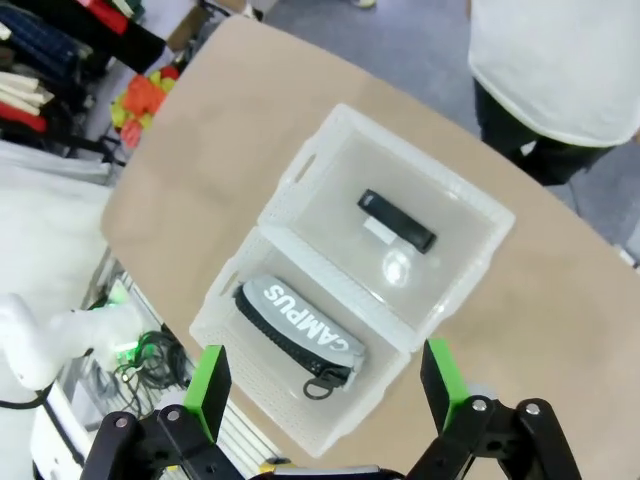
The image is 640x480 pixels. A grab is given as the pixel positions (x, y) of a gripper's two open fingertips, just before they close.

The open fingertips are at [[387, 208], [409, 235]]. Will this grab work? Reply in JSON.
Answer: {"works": false, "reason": "too_narrow"}

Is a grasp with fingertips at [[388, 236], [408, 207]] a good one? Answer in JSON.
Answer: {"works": true}

